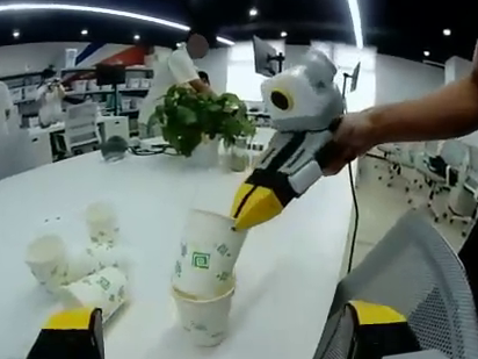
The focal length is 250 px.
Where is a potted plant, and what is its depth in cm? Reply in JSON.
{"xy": [194, 119], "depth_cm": 79.5}
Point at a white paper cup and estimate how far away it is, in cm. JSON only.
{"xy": [46, 260], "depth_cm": 26.2}
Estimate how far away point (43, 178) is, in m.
0.793
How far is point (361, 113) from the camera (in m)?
0.266
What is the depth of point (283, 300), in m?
0.338
